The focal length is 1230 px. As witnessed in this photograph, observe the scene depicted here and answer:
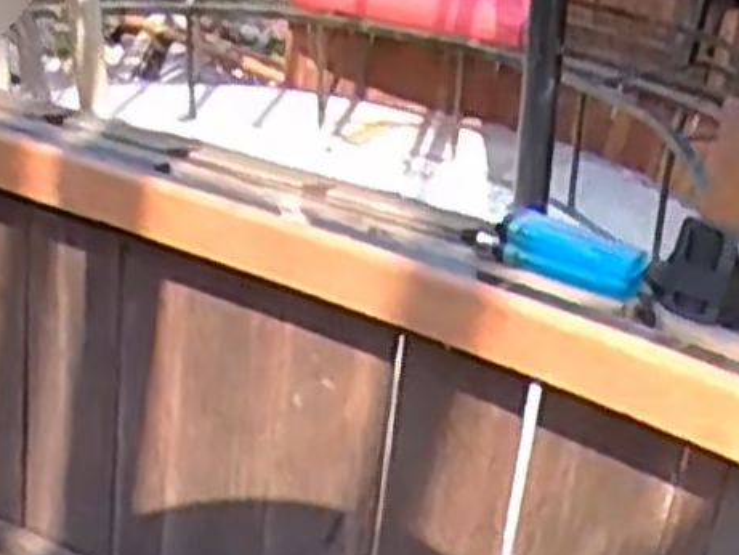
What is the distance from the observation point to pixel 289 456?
73.4 cm

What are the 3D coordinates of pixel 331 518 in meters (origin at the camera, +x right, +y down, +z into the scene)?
(-0.023, 0.142, 0.723)

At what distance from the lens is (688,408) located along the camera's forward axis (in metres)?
0.51

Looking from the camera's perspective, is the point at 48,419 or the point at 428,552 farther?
the point at 48,419

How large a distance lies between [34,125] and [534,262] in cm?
34.1

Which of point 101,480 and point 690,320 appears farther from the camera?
point 101,480

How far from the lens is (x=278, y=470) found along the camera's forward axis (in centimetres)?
74.0

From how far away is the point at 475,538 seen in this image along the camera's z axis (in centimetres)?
66.7

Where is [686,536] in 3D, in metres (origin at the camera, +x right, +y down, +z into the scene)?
(0.151, 0.123, 0.586)

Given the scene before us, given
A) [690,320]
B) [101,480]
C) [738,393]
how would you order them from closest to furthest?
[738,393], [690,320], [101,480]

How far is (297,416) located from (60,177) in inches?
7.53

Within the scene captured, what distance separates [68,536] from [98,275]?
0.643 feet

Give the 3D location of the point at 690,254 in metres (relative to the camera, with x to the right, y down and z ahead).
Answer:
(0.145, -0.011, 0.558)

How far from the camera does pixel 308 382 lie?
707mm

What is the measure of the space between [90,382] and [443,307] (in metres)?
0.34

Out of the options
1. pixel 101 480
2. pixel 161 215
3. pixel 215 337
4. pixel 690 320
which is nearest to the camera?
pixel 690 320

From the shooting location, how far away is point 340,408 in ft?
2.29

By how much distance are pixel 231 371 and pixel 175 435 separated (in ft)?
0.22

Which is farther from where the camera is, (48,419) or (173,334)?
(48,419)

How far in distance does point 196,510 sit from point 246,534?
0.04 m

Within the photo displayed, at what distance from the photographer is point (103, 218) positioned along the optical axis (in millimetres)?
714

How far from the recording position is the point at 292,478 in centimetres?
73.5

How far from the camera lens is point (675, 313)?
0.56 meters
